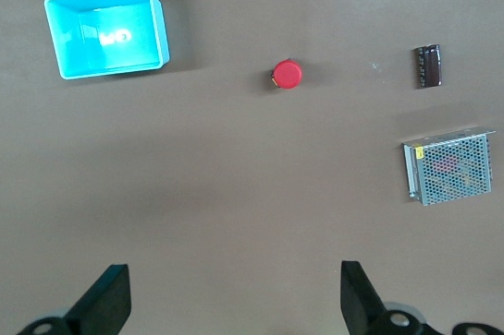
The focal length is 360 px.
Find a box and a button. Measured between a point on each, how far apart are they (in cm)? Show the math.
Box: pixel (105, 31), depth ≈ 54.7 cm
Button: pixel (287, 75), depth ≈ 48.9 cm
Offset across the image ≈ 28.4 cm
Depth offset = 54.7 - 48.9 = 5.8 cm
Distance = √(offset across the image² + depth offset²) = √(28.4² + 5.8²) = 29.0 cm
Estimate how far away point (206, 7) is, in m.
0.54
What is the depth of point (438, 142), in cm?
55.2
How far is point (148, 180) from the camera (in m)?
0.60
